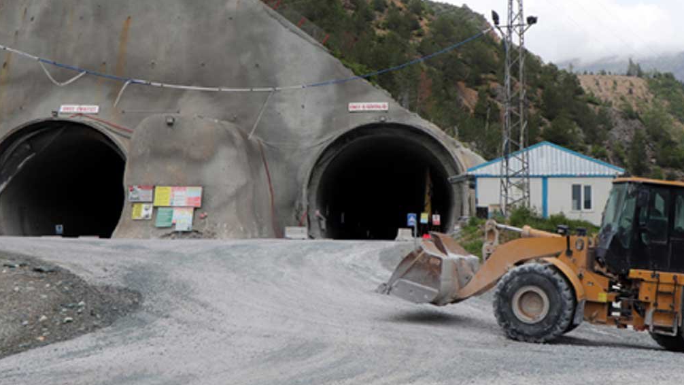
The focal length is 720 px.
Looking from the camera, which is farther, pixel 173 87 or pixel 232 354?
pixel 173 87

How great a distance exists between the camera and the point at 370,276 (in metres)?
16.4

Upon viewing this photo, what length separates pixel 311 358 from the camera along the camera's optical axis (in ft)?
29.0

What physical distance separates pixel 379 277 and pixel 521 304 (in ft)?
21.0

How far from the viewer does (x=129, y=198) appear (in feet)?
87.4

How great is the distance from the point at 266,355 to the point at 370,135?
76.2 feet

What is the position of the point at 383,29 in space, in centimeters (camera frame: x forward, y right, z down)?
(7000, 407, -1591)

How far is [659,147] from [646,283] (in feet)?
245

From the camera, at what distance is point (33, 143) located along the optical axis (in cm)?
3185

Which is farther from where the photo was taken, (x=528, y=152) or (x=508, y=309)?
(x=528, y=152)

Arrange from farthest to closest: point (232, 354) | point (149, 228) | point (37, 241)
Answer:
point (149, 228) → point (37, 241) → point (232, 354)

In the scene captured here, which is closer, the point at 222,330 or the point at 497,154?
the point at 222,330

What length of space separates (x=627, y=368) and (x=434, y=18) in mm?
73941

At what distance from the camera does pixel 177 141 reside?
27.4m

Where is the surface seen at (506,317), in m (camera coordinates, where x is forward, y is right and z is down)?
(10.07, 2.30, 1.74)

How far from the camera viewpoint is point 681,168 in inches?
2879

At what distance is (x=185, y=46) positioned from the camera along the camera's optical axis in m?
32.3

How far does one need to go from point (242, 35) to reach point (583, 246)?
24.9m

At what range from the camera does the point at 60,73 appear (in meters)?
32.2

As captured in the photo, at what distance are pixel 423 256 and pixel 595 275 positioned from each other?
2624 millimetres

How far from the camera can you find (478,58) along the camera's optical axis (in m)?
72.7

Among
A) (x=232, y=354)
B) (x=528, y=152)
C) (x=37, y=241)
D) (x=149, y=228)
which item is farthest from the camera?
(x=528, y=152)

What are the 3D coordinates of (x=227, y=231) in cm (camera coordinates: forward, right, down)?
(2661, -428, 146)
